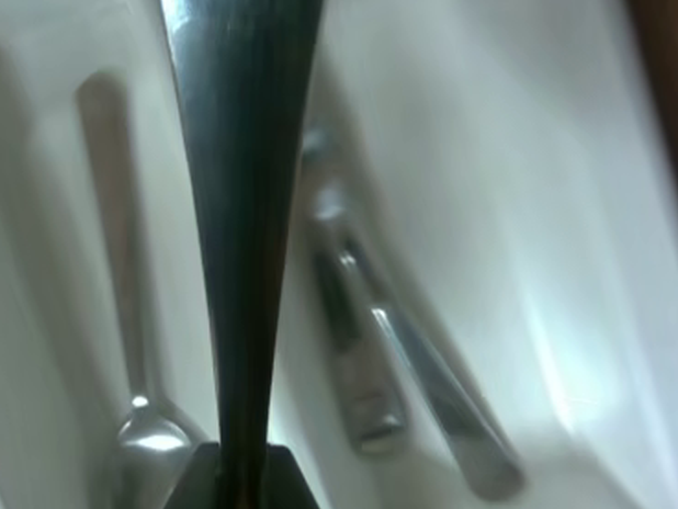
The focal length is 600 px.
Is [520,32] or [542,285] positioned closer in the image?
[520,32]

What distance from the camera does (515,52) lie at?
18.4cm

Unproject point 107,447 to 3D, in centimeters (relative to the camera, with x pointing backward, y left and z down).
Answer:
(-22.5, 9.2, 7.7)

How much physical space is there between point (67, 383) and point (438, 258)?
0.151 meters

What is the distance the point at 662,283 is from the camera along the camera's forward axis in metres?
0.181

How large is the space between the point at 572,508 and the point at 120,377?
168 millimetres

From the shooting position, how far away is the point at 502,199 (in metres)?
0.223

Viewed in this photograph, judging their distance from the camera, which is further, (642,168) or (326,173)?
(326,173)

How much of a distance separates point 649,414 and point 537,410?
51 mm

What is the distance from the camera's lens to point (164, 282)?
221mm

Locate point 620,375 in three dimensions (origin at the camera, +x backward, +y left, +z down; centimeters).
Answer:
(-19.2, -8.2, 3.6)

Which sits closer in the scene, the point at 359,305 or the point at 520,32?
the point at 520,32

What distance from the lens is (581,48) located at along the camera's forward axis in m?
0.174

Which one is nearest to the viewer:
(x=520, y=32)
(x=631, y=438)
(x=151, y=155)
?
(x=520, y=32)

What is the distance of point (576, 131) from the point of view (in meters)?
0.177

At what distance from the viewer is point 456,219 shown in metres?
0.227

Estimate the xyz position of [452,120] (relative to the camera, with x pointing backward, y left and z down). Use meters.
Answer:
(-0.223, -0.039, -0.048)

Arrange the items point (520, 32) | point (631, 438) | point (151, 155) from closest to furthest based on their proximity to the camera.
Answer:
1. point (520, 32)
2. point (631, 438)
3. point (151, 155)

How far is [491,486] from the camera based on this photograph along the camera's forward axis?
231 mm

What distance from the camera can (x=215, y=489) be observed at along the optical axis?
75 millimetres

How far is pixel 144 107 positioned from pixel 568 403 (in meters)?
0.190

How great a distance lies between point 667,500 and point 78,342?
202 millimetres

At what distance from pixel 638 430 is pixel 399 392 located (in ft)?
0.244
